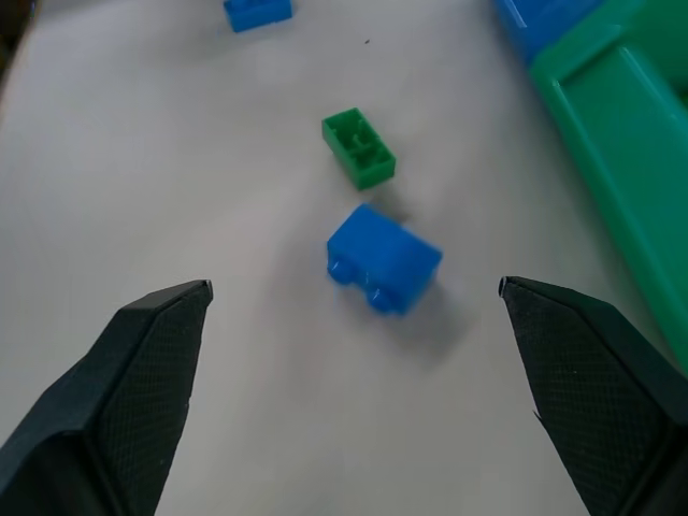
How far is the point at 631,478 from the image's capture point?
60 millimetres

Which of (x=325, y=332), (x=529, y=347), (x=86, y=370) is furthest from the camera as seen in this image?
(x=325, y=332)

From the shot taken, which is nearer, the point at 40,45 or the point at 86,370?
the point at 86,370

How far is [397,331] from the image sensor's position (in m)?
0.142

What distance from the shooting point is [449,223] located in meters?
0.161

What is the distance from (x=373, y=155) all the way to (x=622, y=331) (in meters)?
0.115

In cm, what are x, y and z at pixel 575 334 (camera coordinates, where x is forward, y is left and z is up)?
(7.3, -4.1, -1.4)

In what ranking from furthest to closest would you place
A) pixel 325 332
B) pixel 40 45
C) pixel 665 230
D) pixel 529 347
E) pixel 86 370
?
pixel 40 45
pixel 325 332
pixel 665 230
pixel 529 347
pixel 86 370

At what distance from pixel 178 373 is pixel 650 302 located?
0.125 m

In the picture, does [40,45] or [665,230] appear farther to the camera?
[40,45]

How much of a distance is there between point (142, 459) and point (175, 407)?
0.014m

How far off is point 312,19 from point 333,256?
15.8cm

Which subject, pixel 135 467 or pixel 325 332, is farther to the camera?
pixel 325 332

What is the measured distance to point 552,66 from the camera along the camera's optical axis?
0.487 feet

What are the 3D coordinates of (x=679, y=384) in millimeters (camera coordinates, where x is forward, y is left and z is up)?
(59, -48, -18)

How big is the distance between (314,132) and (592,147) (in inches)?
4.27

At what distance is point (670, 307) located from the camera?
10.9 centimetres

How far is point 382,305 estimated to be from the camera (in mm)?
133

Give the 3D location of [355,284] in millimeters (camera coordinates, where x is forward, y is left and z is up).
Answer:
(142, -6, -9)

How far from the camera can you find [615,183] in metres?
0.128

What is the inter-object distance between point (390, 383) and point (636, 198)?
91 mm

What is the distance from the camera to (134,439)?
6.3cm

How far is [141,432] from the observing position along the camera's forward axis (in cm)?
6.5
